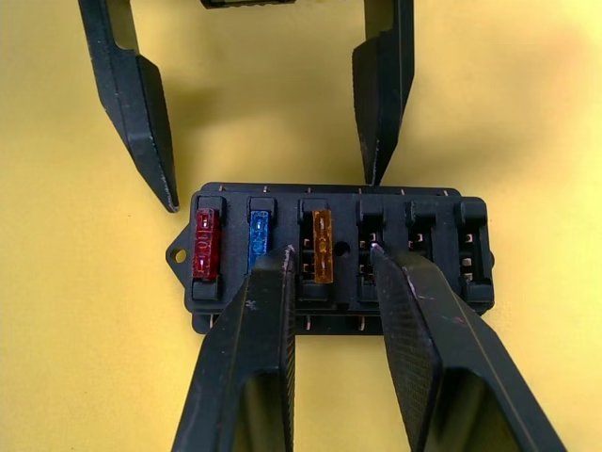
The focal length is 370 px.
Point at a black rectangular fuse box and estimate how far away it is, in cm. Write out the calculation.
Position in the image: (437, 223)
Edge pixels: (329, 334), (331, 186)
Apparent span = √((331 - 329)² + (334 - 186)²) = 148 px
Physical span ≈ 4.8 cm
Depth = focal length × physical span / apparent span = 370 × 4.8 / 148 = 12.0 cm
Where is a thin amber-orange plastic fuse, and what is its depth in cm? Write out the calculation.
Position in the image: (323, 221)
Edge pixels: (321, 210), (324, 282)
Apparent span = √((324 - 321)² + (282 - 210)²) = 72 px
Physical span ≈ 2.1 cm
Depth = focal length × physical span / apparent span = 370 × 2.1 / 72 = 10.8 cm
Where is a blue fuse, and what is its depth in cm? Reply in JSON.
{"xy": [260, 217], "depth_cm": 11.3}
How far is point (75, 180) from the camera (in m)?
0.133
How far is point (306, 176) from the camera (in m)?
0.139
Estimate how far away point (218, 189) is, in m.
0.120
